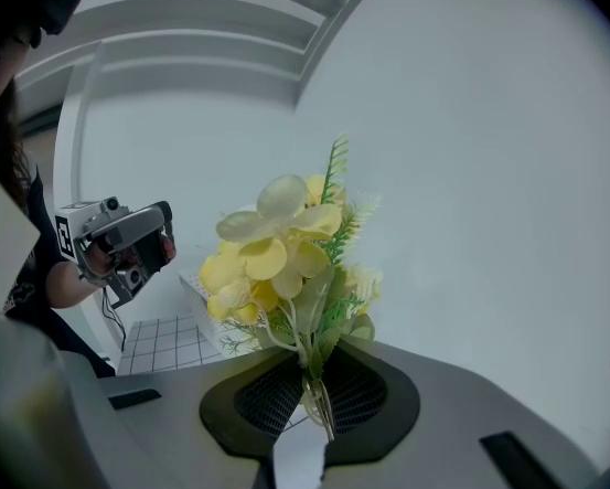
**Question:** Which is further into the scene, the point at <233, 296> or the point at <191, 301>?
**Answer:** the point at <191, 301>

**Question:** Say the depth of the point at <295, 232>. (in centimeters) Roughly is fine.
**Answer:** around 10 cm

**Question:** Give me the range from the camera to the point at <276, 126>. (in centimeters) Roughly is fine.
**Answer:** around 68 cm

